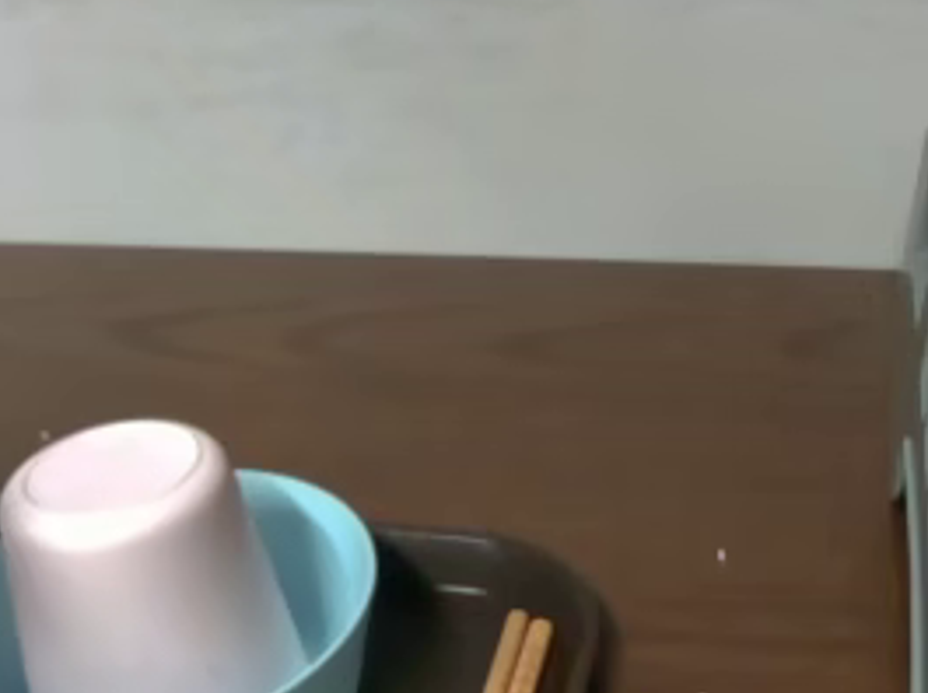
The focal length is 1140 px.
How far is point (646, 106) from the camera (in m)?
0.577
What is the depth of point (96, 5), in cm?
59.7
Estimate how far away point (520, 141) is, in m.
0.597
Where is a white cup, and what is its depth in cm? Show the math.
Position in the image: (145, 586)
Endpoints: (18, 619), (257, 540)
Span in pixels = √((257 − 18)² + (619 − 540)²) = 252 px
True span ≈ 6.0 cm
Distance = focal length × true span ÷ span in pixels = 1140 × 6.0 ÷ 252 = 27.1 cm
